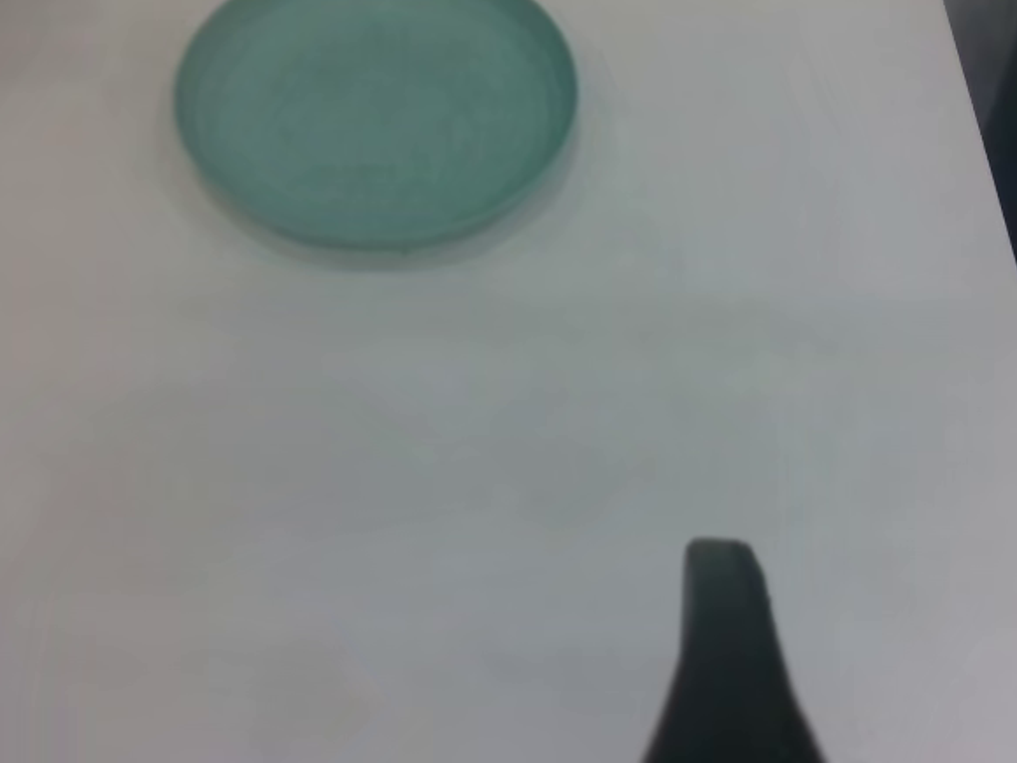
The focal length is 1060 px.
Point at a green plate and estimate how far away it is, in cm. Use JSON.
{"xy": [376, 97], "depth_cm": 56.7}
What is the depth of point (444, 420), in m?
0.48
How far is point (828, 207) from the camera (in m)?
0.55
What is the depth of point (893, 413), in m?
0.49
